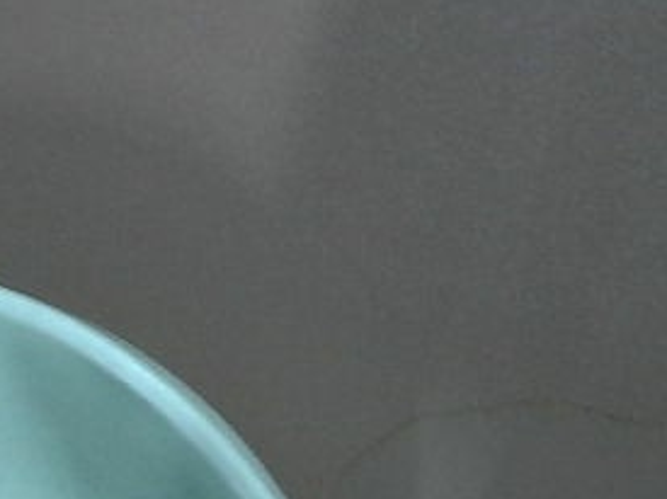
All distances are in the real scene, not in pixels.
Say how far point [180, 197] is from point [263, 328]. Roughly 2.6 cm.
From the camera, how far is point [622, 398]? Roughly 18.4 cm.
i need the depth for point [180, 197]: Roughly 19.0 cm.
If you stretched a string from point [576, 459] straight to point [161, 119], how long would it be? Roughly 8.8 cm.
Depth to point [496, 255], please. Roughly 18.5 cm.
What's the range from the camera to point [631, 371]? Roughly 18.3 cm.
